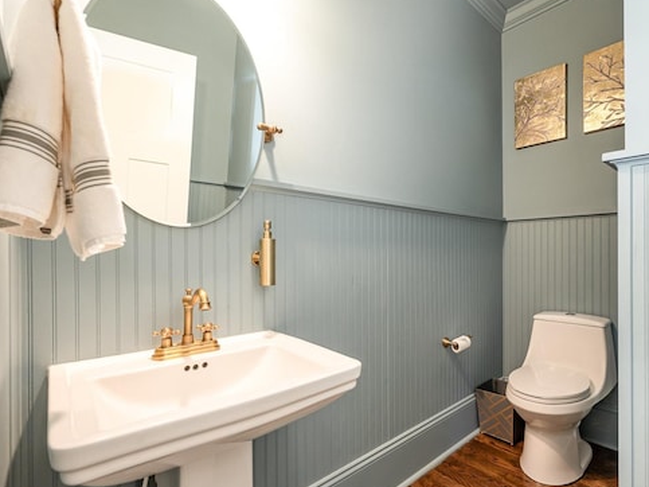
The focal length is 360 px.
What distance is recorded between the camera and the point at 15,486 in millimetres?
849

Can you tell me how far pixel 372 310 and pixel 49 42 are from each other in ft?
4.11

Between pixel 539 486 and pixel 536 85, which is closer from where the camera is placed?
pixel 539 486

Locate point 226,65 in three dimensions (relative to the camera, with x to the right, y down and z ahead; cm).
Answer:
(-30, -56, 119)

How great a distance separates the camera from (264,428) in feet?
2.42

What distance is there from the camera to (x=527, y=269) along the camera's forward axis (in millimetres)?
2130

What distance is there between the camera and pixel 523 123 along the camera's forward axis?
2170 mm

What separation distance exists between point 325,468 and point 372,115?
1454 mm

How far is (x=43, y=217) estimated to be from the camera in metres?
0.58

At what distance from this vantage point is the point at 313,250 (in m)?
1.35

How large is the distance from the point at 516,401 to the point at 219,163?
1.59 m

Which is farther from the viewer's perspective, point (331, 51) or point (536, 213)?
point (536, 213)

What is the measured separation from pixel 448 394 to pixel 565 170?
1.47 meters

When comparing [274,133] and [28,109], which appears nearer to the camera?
[28,109]

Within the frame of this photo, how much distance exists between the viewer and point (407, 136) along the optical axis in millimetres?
1709

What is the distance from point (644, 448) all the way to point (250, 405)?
1.11m

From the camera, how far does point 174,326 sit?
1.06m

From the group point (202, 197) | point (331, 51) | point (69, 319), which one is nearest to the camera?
point (69, 319)

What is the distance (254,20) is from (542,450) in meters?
2.14

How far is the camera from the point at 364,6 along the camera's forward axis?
61.3 inches

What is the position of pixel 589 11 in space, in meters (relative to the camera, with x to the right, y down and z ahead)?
(1.49, -1.30, 1.89)

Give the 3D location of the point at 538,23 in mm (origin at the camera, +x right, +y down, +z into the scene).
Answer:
(1326, -1353, 2112)

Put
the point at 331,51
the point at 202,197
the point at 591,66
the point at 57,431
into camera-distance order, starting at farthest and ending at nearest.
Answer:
the point at 591,66
the point at 331,51
the point at 202,197
the point at 57,431
